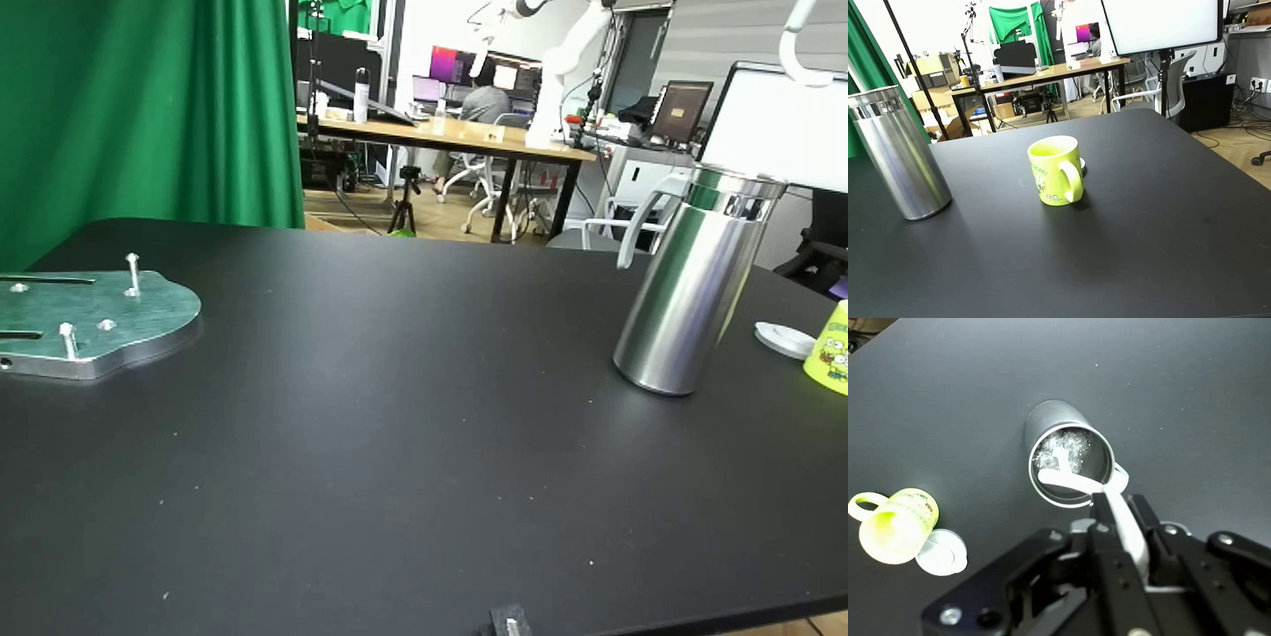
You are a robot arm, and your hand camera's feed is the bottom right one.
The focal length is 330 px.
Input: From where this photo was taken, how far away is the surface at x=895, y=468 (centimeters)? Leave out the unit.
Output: 53.7
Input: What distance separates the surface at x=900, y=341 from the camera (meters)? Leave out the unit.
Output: 0.483
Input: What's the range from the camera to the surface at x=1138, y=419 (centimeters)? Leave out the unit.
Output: 54.8
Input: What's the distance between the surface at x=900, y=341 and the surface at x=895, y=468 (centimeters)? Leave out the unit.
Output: 19.4
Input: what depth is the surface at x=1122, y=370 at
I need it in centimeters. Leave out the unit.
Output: 52.1
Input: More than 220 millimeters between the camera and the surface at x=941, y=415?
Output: yes
